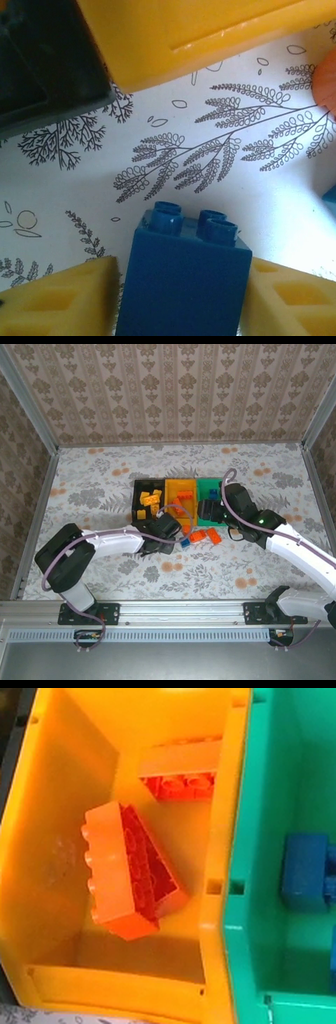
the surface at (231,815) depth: 234 mm.
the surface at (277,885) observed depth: 255 mm.
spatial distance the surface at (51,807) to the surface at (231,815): 111 mm.
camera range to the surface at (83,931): 327 mm.
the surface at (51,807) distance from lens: 300 mm.
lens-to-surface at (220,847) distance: 229 mm.
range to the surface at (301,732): 305 mm.
